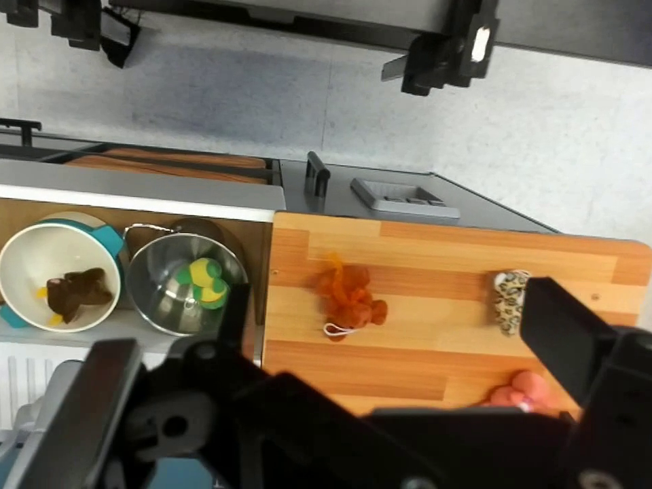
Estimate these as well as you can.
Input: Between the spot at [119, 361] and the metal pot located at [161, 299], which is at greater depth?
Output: The metal pot located at [161, 299].
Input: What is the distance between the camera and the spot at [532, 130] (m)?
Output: 0.983 m.
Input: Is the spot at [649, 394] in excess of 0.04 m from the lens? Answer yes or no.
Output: Yes.
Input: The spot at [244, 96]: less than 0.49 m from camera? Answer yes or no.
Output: No.
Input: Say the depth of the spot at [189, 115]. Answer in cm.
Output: 96.5 cm.
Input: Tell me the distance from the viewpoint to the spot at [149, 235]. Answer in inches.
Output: 21.6 in.
